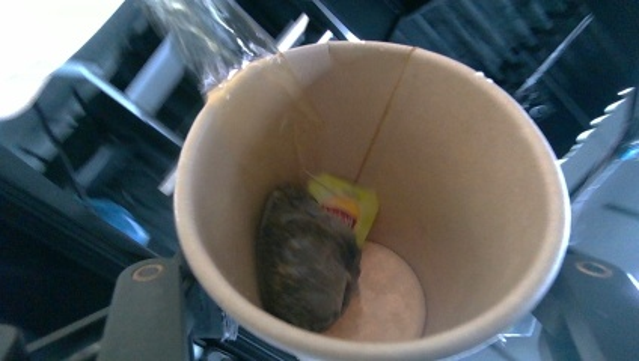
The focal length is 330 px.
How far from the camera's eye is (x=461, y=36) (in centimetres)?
175.3

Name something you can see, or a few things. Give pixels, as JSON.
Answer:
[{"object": "wet tea bag", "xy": [305, 260]}, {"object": "yellow tag", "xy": [345, 205]}, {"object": "cup", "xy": [466, 151]}]

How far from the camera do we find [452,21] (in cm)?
170.3

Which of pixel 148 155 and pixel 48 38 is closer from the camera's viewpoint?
pixel 48 38

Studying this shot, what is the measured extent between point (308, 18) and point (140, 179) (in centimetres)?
138.8

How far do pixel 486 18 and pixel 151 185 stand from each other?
2147 mm

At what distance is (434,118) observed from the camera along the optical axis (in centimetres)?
9.9

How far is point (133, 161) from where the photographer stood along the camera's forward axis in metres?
1.914

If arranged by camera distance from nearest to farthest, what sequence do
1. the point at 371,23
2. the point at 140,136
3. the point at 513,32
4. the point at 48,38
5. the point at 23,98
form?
the point at 48,38
the point at 23,98
the point at 371,23
the point at 513,32
the point at 140,136

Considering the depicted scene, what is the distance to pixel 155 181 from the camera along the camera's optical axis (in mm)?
2040

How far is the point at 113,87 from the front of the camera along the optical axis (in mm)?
1744

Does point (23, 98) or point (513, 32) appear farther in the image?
point (513, 32)

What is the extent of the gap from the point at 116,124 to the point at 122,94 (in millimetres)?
242

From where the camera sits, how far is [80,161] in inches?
66.89

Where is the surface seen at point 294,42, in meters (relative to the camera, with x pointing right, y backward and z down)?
(-0.116, -1.564, -0.658)

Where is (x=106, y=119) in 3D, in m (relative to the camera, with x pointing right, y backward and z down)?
(-1.241, -1.900, -0.355)

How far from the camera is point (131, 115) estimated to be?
6.128ft

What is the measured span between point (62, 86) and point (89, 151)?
334 millimetres
